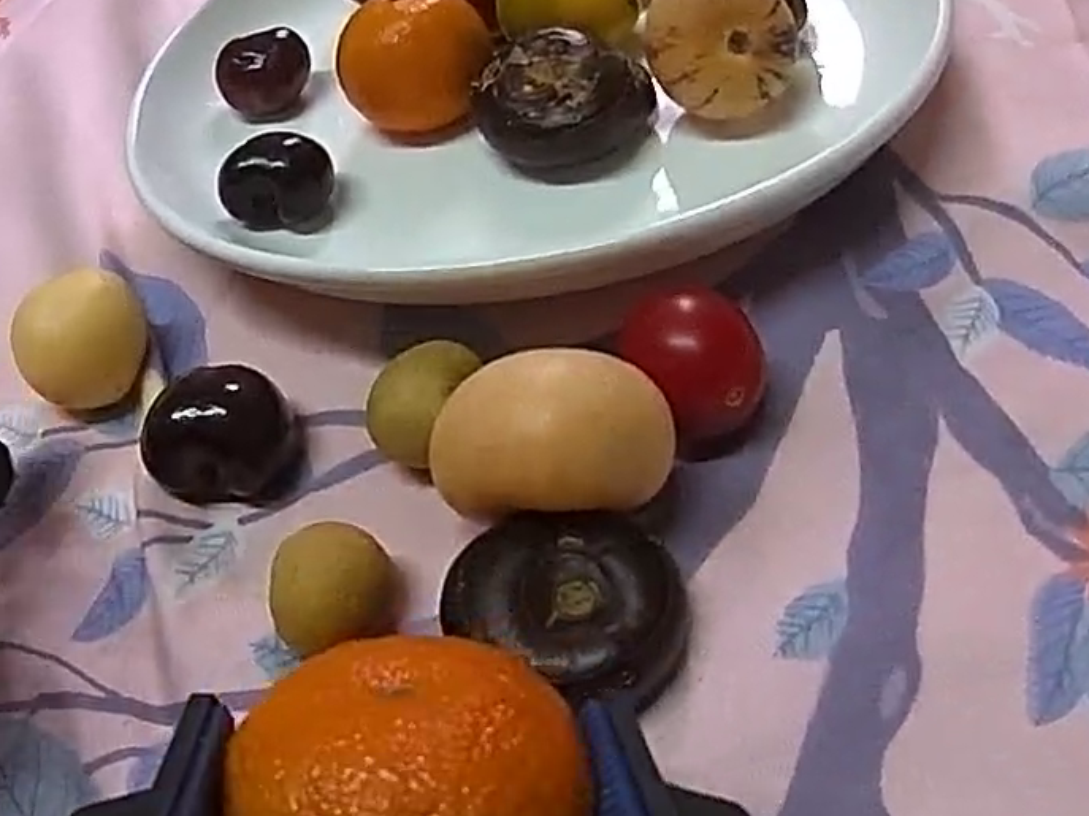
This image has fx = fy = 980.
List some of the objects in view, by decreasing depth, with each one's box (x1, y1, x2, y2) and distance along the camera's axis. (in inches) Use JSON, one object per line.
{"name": "beige oval fruit", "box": [10, 268, 151, 414], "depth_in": 9.6}
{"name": "dark brown water chestnut", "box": [472, 29, 658, 179], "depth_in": 9.3}
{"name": "green olive fruit", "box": [365, 341, 482, 472], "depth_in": 7.9}
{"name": "red cherry tomato", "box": [613, 287, 766, 450], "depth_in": 7.2}
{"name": "beige oval fruit", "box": [268, 521, 398, 659], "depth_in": 7.1}
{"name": "beige oval fruit", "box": [430, 349, 675, 518], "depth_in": 6.6}
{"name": "dark brown water chestnut", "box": [439, 512, 688, 704], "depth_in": 6.5}

